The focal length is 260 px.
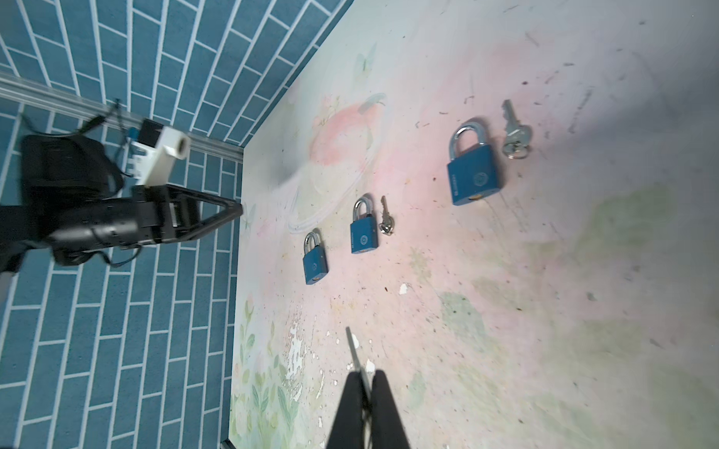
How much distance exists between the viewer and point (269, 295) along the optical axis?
516 millimetres

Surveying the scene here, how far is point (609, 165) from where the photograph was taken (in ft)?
0.516

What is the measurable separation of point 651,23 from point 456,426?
282 millimetres

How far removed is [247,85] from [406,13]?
397mm

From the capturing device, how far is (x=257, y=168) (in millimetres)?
661

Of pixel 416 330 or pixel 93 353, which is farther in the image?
pixel 93 353

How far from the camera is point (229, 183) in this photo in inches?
30.94

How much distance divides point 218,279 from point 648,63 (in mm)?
820

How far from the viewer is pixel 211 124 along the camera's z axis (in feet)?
2.288

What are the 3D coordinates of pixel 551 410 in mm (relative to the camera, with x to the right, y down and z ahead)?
(123, 112, 160)

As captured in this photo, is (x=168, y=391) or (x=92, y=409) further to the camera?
(x=168, y=391)

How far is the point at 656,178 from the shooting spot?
14.2cm

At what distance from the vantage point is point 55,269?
0.529m

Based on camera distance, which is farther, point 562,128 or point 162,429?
point 162,429

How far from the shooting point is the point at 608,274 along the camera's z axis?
0.150 meters

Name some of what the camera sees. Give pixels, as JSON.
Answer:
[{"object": "key", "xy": [352, 346]}]

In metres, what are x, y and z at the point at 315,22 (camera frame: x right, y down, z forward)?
(-0.073, -0.314, 0.450)

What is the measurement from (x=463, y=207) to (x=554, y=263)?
7.7 centimetres
